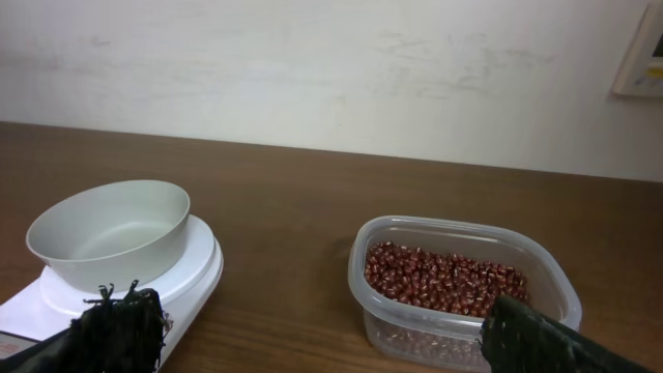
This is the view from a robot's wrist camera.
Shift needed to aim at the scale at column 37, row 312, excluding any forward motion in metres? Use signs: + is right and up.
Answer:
[-0.235, -0.133]
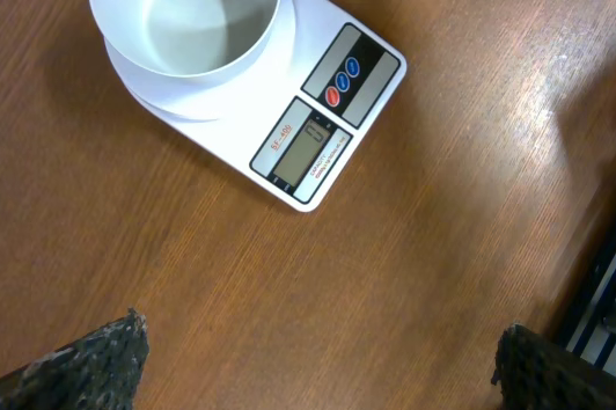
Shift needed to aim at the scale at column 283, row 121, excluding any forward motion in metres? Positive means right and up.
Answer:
[-0.035, 0.005]
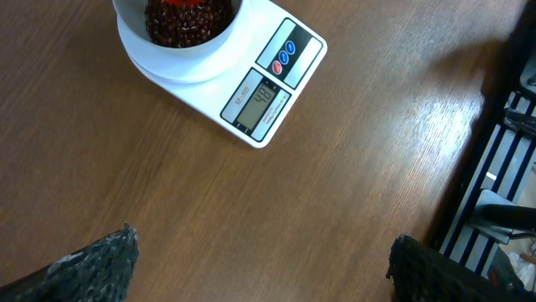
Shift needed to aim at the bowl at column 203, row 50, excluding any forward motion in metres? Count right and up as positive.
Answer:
[-0.062, 0.044]
